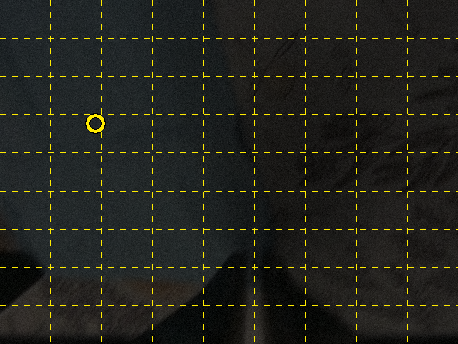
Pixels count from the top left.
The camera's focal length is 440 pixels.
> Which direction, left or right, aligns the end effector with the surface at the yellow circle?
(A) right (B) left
(B) left
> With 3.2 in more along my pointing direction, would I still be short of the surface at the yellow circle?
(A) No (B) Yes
(A) No
